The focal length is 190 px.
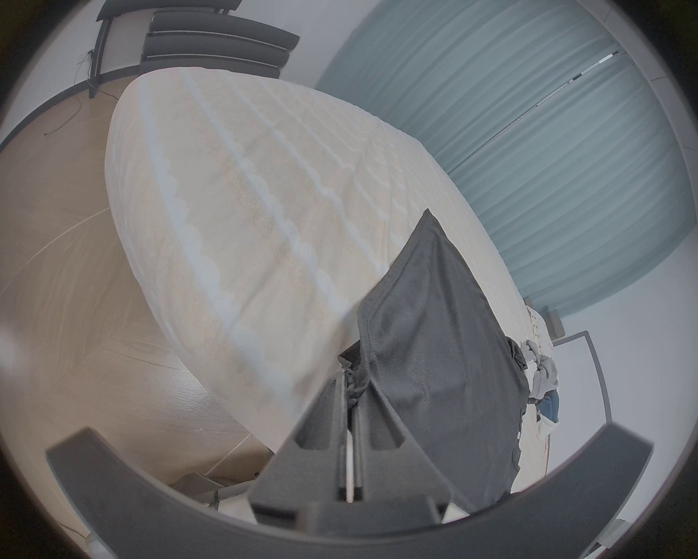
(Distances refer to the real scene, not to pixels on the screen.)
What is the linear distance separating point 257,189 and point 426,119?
5.572ft

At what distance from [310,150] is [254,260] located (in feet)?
0.641

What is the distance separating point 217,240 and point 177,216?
0.127 ft

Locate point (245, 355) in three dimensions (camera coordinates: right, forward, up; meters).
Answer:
(-0.065, 0.107, -0.048)

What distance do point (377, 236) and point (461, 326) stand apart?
0.603 ft

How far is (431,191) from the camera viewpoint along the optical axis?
0.514 metres

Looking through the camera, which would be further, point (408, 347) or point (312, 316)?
point (408, 347)

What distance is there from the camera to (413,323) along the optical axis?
19.4cm

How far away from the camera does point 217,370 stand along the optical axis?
0.339ft

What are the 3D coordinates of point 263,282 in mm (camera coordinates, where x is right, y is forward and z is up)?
(-60, 128, -2)

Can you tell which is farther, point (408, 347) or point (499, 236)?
point (499, 236)

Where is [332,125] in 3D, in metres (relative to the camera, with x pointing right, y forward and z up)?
(-0.031, 0.319, 0.316)

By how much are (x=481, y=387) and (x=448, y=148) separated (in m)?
1.626

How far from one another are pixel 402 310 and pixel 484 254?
2.241 feet

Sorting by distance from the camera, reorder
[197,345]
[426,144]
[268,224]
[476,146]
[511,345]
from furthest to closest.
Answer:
[426,144] → [476,146] → [511,345] → [268,224] → [197,345]

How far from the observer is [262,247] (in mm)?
137

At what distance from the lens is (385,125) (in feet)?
2.162

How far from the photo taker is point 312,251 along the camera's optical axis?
0.163 meters

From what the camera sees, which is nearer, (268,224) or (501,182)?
(268,224)

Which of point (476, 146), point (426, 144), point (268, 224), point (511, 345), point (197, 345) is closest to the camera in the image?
point (197, 345)

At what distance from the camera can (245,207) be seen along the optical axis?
0.140 metres

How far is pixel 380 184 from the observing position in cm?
30.5

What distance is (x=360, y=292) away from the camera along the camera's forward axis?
177 millimetres
